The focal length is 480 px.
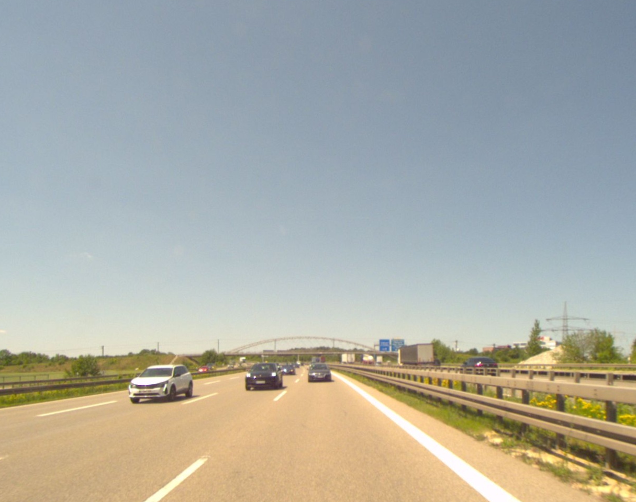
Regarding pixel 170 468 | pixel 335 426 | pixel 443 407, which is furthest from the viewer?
pixel 443 407

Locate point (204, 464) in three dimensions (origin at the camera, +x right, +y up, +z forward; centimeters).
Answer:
(-192, -352, 743)

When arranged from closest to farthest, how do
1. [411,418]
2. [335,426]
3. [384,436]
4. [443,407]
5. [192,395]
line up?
1. [384,436]
2. [335,426]
3. [411,418]
4. [443,407]
5. [192,395]

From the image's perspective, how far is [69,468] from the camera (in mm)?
7449

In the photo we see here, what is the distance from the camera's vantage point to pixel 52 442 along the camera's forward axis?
1035 cm

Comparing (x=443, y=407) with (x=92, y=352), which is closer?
(x=443, y=407)

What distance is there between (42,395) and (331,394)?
1488cm

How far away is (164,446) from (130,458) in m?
1.09

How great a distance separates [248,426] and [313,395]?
36.0 ft

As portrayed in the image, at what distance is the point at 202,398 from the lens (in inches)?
878

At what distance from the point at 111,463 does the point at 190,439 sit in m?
2.52

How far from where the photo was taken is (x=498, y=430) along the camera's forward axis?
31.2 ft

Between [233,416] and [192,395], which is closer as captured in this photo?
[233,416]

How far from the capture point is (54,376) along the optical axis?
50895 millimetres

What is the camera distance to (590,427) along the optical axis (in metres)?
9.21

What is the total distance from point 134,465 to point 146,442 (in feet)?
7.98

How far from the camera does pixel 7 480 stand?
6710 millimetres

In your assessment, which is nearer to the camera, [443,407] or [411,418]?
[411,418]

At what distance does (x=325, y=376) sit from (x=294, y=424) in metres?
23.2

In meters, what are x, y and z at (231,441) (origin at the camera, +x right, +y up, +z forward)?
(-1.90, -4.04, 9.66)

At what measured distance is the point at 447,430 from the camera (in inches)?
406

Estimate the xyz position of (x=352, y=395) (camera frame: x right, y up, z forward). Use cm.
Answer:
(154, -657, 2118)

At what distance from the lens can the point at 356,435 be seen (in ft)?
32.5
